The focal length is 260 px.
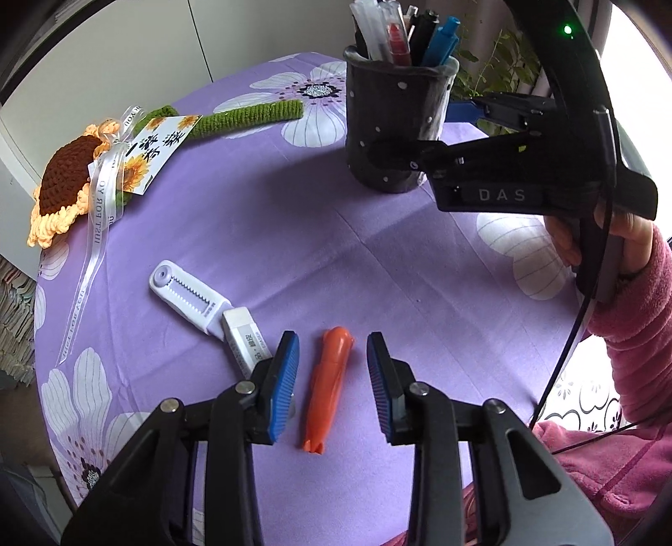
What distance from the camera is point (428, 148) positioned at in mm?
117

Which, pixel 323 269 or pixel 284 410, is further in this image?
pixel 323 269

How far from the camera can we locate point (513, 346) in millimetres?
129

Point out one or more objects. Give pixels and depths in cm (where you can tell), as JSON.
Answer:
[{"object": "white correction-tape dispenser", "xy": [189, 296], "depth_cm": 13.6}, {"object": "white eraser", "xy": [245, 338], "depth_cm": 12.2}, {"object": "crocheted sunflower", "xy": [67, 185]}, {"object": "orange pen", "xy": [329, 384], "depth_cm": 11.8}, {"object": "purple floral tablecloth", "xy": [294, 235], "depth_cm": 16.7}]

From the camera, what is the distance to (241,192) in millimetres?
188

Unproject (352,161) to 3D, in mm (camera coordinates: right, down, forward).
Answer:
(11, -83, 178)

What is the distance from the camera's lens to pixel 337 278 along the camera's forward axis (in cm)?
15.3

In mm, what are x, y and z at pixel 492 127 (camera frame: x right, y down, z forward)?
(382, -361, 474)

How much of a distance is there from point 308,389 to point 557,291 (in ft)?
0.618

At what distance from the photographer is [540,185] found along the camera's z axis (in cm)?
7.3

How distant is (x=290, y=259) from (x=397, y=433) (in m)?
0.120

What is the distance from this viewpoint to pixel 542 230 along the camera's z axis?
0.165 m

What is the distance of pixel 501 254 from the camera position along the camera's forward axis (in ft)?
0.513

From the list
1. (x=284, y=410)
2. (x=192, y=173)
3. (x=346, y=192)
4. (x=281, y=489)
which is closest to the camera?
(x=284, y=410)

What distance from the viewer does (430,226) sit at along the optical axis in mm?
167

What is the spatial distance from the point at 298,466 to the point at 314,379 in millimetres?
51

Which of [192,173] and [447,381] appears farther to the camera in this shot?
[192,173]

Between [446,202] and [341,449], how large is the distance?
0.130 m
